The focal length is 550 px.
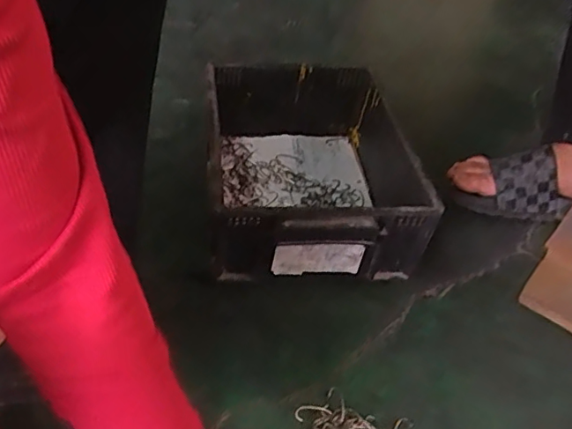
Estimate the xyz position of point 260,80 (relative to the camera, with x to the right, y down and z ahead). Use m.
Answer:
(-0.040, -0.189, 0.816)

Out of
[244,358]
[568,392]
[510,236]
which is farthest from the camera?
[510,236]

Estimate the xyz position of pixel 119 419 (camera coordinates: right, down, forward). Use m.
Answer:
(-0.091, 0.113, 0.281)

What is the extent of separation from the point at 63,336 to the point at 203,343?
30.5cm

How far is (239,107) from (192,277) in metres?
0.311

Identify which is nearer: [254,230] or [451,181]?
[254,230]

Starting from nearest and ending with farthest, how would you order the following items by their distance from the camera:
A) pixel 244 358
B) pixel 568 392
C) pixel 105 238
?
pixel 105 238
pixel 244 358
pixel 568 392

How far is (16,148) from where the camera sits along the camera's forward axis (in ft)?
0.697

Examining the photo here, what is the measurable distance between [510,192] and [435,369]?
307 millimetres

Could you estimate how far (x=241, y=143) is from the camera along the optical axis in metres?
0.850

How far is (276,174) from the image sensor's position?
0.811 meters

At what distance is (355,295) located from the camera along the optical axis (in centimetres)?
65.7

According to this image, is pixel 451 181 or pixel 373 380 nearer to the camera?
pixel 373 380

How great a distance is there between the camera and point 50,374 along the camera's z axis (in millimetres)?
276

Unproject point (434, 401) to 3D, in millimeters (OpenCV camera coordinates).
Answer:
(156, 200, 588)

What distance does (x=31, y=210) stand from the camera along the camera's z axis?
230mm

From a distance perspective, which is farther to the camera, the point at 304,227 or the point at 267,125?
the point at 267,125

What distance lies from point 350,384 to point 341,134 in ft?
1.442

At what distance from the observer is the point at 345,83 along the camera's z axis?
2.728 ft

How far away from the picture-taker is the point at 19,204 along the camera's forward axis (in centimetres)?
22.6

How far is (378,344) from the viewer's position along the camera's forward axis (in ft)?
2.043

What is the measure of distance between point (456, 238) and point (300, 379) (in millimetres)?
346

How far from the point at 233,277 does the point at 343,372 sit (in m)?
0.168
